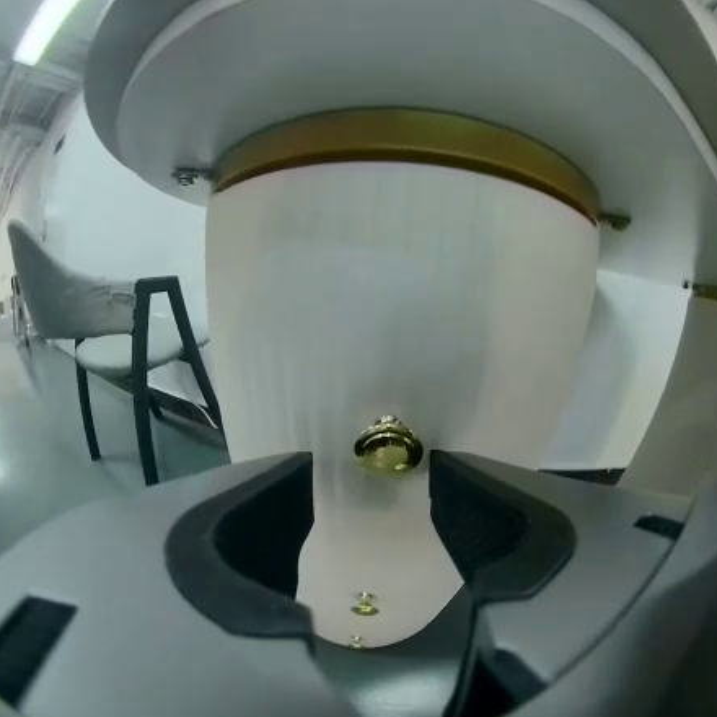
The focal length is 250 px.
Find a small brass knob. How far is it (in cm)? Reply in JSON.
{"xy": [387, 448], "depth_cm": 7.9}
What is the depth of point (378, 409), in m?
0.089
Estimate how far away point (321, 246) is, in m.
0.079
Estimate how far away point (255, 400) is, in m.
0.101
